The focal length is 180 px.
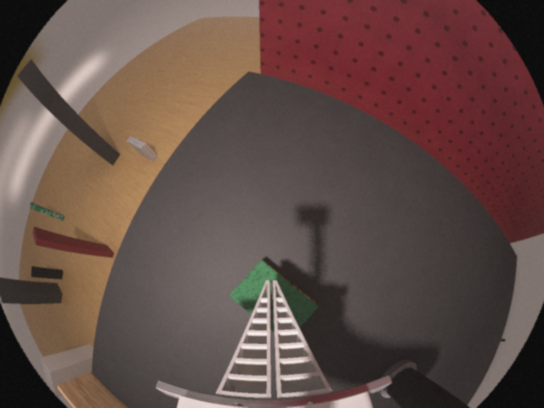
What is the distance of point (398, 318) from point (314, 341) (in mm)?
160

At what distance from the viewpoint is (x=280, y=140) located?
0.310 m

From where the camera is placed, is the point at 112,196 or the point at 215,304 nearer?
the point at 215,304

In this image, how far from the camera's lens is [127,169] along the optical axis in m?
1.327

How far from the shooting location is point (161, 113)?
1.535m

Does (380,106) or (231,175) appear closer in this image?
(231,175)

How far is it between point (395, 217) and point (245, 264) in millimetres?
271

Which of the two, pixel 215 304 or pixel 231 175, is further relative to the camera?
pixel 231 175

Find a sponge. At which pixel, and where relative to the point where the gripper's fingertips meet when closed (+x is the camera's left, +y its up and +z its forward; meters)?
(255, 286), offset (0.020, -0.032, 0.059)

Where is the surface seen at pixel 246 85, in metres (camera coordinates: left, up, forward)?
(0.060, 0.282, 0.360)

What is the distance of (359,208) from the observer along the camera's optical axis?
275 mm

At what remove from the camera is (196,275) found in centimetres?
23.8

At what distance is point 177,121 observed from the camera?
1490mm

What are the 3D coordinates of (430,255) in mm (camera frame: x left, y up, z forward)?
(-316, -103, 249)

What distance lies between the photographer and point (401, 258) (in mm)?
249

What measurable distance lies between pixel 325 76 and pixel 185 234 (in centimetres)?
49.5

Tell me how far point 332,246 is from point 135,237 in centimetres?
33.4

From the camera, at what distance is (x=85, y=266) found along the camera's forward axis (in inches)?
40.08
